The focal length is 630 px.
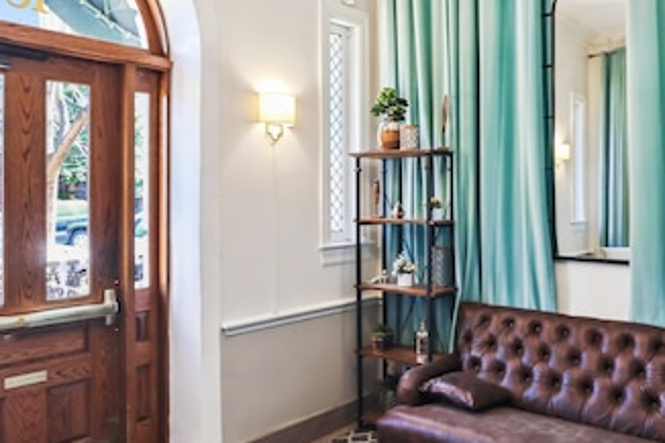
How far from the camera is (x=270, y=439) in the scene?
3733 millimetres

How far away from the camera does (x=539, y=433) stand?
290 cm

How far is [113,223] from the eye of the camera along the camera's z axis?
340cm

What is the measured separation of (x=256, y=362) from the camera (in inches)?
145

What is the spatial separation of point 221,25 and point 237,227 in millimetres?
1109

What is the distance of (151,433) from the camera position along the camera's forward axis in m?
3.59

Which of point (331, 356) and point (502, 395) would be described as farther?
point (331, 356)

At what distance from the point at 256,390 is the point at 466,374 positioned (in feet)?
3.94

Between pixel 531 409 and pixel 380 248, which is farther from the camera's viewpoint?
pixel 380 248

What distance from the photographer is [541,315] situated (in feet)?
11.4

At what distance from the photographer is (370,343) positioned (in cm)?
431

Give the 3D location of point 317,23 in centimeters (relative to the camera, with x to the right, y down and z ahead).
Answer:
(-9, -126, 398)

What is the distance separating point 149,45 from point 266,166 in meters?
0.91

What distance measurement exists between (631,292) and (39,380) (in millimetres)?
3023

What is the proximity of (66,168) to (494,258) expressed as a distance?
95.6 inches

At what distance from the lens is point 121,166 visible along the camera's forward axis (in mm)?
3406

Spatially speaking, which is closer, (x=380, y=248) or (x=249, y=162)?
(x=249, y=162)

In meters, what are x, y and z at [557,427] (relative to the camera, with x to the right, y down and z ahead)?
(1.08, 0.98, 2.98)

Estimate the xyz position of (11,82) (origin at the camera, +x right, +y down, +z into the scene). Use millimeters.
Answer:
(-1498, -653, 3012)

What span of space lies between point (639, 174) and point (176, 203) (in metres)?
2.46

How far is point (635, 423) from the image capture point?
2.95 metres
